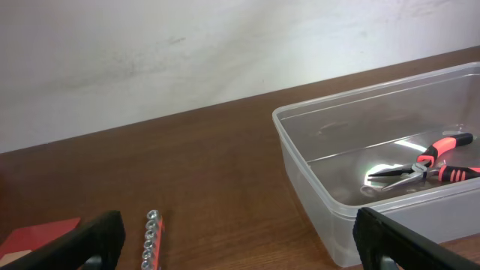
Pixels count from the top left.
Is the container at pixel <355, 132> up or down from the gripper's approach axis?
down

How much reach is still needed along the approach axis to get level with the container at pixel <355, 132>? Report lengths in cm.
25.4 centimetres

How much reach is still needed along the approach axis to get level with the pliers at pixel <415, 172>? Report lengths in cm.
19.0 centimetres

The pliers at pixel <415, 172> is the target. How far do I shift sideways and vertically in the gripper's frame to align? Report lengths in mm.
227 millimetres to the right / 108 millimetres down

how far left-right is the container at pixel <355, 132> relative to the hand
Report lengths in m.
0.170 metres to the right

